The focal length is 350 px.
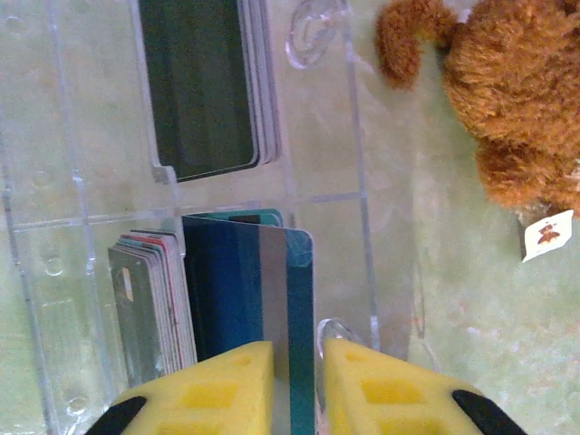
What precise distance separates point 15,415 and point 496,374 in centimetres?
30.4

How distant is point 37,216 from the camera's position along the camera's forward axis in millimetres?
146

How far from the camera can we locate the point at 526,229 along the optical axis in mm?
247

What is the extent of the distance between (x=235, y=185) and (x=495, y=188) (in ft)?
0.527

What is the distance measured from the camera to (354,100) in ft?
0.689

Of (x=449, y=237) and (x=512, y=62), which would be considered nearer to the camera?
(x=512, y=62)

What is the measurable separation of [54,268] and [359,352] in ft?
0.446

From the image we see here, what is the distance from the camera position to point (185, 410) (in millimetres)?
61

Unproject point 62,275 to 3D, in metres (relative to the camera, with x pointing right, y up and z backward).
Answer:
(-0.099, -0.025, -0.150)

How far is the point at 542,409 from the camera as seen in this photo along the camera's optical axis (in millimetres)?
298

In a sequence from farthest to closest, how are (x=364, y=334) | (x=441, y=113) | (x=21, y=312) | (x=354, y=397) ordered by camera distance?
(x=441, y=113)
(x=364, y=334)
(x=21, y=312)
(x=354, y=397)

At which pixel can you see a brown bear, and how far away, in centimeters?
(517, 91), 18.4 centimeters

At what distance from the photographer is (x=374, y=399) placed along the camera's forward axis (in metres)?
0.070

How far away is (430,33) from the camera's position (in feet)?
0.719

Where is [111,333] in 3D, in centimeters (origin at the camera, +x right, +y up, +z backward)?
(-8.2, -5.2, -15.9)

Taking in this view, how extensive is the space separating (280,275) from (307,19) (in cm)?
16.8

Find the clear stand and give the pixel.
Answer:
[362,181]

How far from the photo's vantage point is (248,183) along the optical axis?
0.604 feet

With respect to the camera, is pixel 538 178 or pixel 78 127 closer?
pixel 78 127

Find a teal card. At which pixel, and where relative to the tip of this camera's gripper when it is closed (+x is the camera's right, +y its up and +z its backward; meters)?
(290,290), offset (-0.002, 0.020, 0.012)
